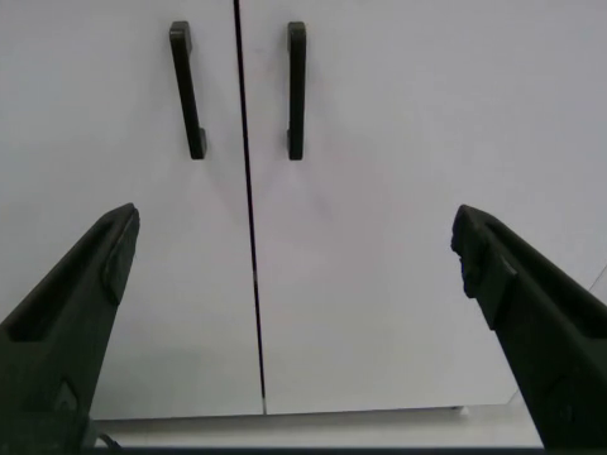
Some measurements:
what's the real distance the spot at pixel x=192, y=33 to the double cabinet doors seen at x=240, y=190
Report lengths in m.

roughly 0.132 m

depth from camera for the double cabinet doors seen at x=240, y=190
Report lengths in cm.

roughly 36.2 cm

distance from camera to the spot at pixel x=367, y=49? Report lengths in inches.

roughly 11.8 in

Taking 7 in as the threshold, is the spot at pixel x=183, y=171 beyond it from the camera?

yes

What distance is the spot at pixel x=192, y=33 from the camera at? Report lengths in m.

roughly 0.283 m

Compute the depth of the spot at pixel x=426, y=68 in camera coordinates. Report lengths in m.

roughly 0.311 m

